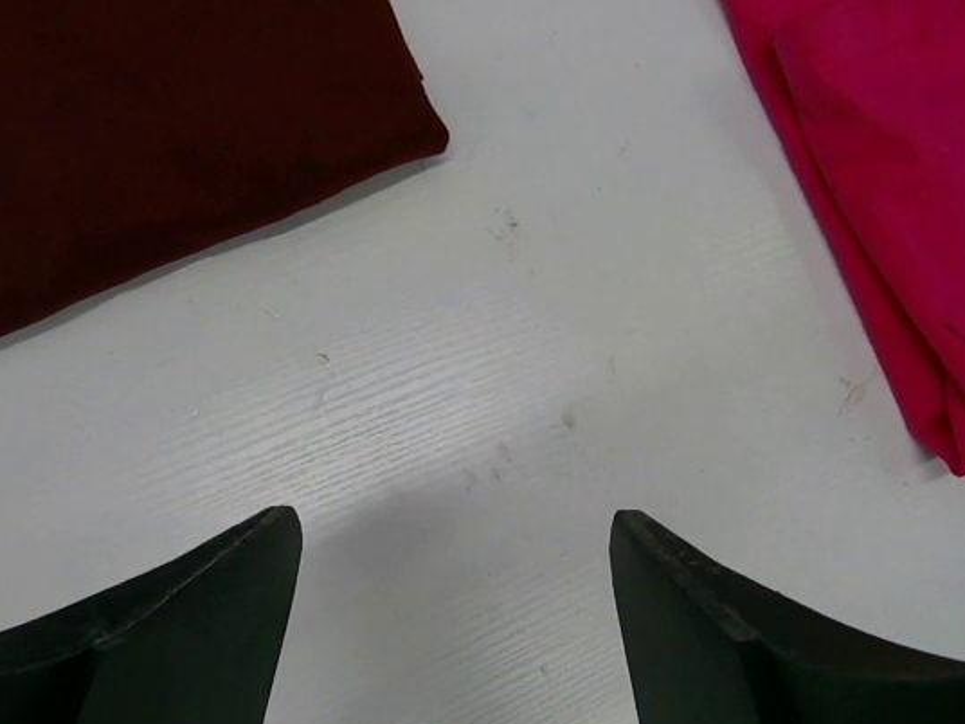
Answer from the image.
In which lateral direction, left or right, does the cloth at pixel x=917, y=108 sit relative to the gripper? right
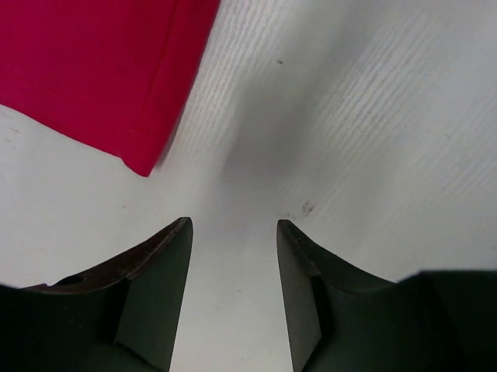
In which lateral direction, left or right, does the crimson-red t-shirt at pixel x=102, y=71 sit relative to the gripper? left
